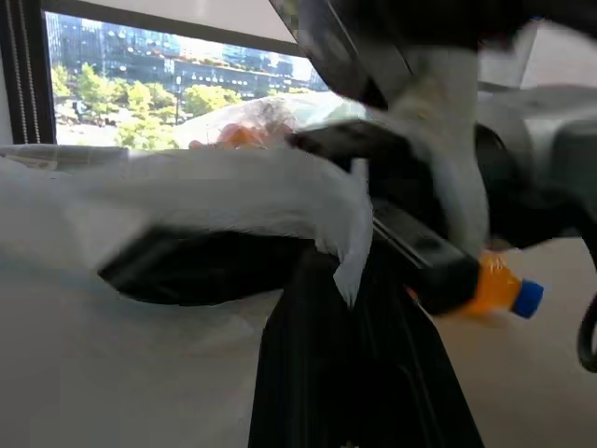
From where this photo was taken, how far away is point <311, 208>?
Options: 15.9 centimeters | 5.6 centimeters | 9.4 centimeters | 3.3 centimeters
9.4 centimeters
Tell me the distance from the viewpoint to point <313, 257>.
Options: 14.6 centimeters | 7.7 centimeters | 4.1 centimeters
7.7 centimeters
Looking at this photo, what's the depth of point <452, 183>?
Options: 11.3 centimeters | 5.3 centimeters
11.3 centimeters
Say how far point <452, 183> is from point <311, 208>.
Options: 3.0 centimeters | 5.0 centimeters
5.0 centimeters
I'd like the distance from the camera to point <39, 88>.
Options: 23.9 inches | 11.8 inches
23.9 inches
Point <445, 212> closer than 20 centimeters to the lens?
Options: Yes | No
Yes
